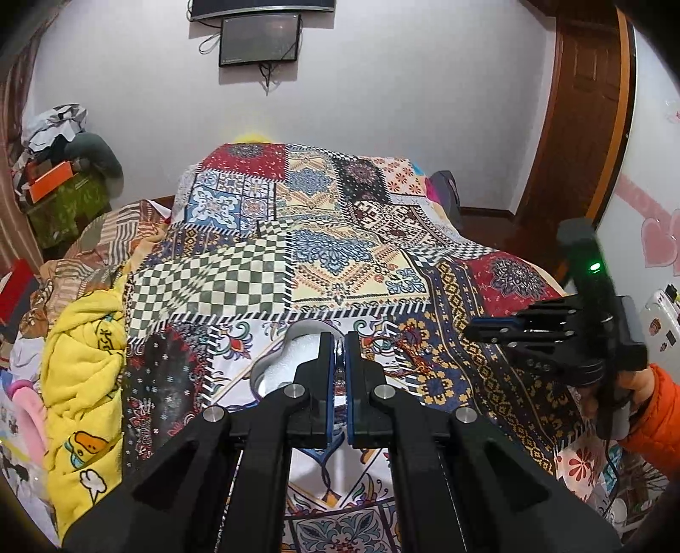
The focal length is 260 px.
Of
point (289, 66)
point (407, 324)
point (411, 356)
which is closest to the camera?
point (411, 356)

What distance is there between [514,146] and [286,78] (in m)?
1.74

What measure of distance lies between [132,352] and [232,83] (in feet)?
4.50

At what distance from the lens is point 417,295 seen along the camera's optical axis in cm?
31.5

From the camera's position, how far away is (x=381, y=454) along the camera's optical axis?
182mm

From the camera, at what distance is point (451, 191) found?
150.2 cm

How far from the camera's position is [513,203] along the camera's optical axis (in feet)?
6.27

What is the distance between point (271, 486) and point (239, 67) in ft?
5.01

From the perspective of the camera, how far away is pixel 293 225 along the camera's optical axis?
0.50 meters

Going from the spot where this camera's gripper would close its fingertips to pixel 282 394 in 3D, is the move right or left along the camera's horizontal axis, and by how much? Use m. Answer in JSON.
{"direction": "left", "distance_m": 0.019}

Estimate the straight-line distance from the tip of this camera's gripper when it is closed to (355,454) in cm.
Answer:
12.4

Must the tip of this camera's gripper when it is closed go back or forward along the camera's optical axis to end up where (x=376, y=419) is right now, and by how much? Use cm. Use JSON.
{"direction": "back", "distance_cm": 6.1}

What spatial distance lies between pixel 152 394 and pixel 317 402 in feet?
0.79

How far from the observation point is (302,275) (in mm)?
326

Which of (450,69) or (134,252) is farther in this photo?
(450,69)

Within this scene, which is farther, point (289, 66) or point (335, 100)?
point (335, 100)

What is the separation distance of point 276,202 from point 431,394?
1.772 ft

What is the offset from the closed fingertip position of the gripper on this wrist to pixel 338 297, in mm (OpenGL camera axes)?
(-3, 7, -173)

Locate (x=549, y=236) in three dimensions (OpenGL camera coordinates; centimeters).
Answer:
(157.1, 28.2, -149.2)

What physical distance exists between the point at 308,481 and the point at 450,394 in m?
0.16

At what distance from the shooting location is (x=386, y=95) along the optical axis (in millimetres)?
1227

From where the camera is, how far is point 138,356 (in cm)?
24.1

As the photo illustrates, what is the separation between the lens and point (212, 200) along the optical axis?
0.53 meters

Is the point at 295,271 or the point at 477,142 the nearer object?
the point at 295,271

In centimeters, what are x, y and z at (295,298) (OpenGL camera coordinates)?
(-5.3, -2.8, -30.2)

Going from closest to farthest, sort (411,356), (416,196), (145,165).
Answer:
(411,356) → (416,196) → (145,165)

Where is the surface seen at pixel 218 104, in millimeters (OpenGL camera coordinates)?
(-656, 902, -1064)
